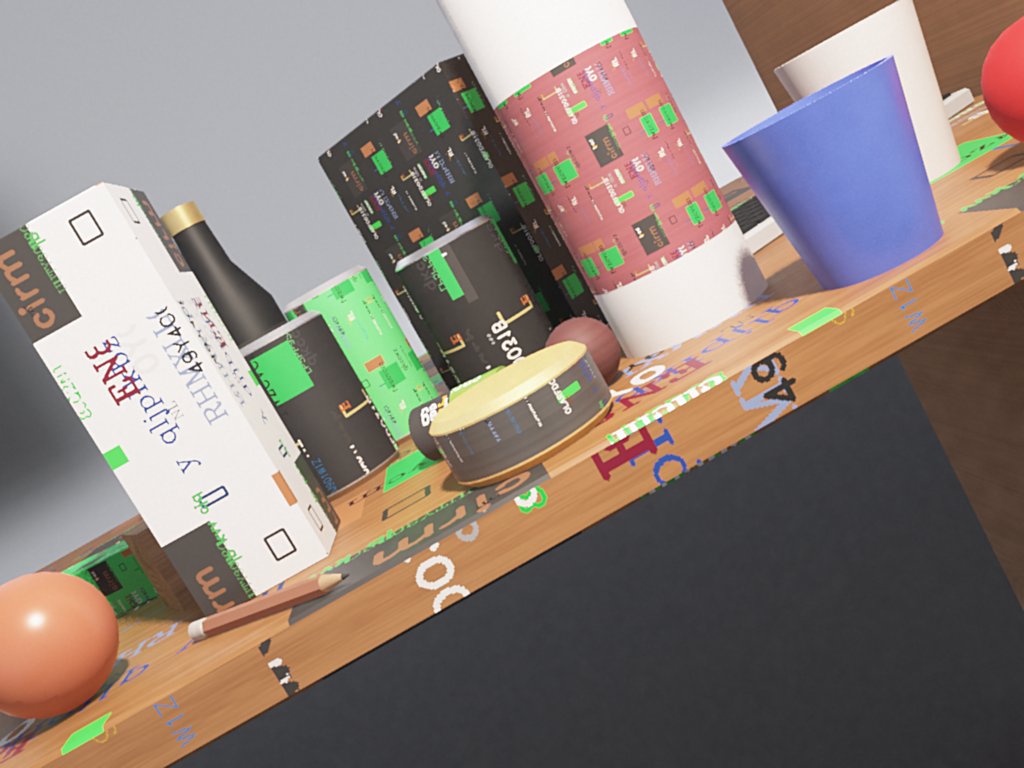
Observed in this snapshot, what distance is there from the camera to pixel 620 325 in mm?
565

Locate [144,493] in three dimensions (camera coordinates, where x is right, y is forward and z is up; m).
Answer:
(-0.176, 0.496, -0.052)

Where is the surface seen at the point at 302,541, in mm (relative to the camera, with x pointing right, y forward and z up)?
(-102, 504, -77)

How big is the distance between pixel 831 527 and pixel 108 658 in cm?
211.6

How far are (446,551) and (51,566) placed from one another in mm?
988

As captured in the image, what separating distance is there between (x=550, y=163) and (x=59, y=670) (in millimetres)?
337

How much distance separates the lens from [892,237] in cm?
45.0

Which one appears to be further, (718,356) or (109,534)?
(109,534)

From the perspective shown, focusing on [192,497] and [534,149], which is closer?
[192,497]

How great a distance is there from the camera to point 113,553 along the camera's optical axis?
0.66 meters

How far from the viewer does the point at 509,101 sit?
539 millimetres

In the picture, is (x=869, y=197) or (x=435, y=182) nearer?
(x=869, y=197)

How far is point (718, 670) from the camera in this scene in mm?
2045

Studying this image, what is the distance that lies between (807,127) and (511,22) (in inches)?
6.54

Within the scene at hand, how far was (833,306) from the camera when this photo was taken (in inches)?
17.65

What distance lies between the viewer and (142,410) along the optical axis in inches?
19.32

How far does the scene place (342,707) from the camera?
2.93 m

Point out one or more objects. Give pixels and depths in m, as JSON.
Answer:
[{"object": "ball", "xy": [53, 644], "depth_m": 0.458}, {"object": "pencil", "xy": [265, 605], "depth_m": 0.454}]
